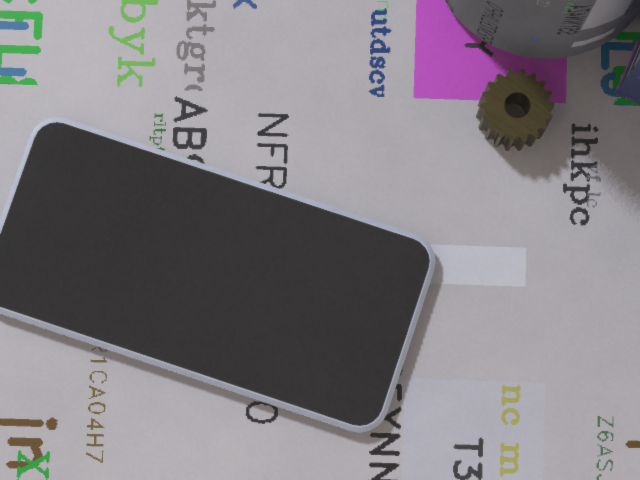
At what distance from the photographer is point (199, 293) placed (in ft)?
2.36

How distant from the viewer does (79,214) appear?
0.72m

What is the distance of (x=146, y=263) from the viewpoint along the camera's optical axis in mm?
720

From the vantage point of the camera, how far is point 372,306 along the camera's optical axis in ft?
2.36

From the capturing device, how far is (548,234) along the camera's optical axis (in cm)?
73.0

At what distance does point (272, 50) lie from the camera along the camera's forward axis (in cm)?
73.8

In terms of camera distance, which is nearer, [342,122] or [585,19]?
[585,19]

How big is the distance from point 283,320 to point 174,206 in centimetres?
5.3

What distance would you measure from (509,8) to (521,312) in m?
0.11

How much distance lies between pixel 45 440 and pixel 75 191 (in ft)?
0.28

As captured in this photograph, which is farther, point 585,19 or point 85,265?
point 85,265

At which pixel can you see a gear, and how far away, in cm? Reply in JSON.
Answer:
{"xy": [522, 96], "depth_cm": 72.0}

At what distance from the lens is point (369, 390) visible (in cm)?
71.5

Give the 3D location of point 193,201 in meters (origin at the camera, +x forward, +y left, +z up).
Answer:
(0.723, 0.042, 0.013)

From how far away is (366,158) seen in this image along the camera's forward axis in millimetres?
733

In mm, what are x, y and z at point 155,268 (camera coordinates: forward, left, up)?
(720, 55, -9)

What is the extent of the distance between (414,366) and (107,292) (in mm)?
105
